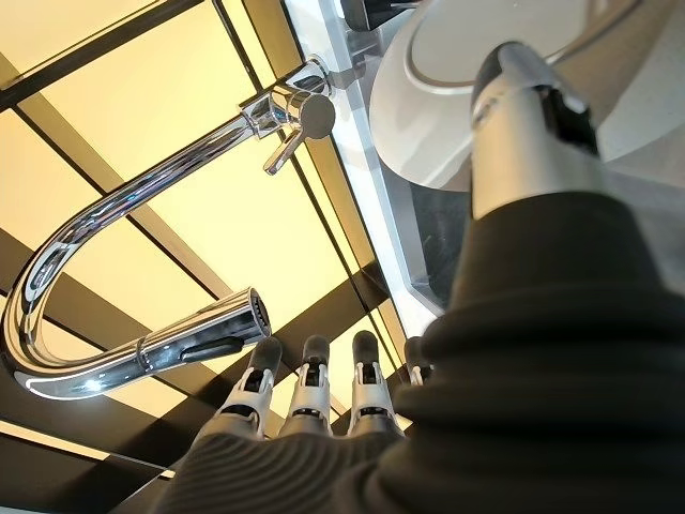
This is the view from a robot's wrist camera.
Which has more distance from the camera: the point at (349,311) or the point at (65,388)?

The point at (349,311)

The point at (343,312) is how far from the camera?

0.875 meters

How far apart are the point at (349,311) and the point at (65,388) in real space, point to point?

0.681 meters

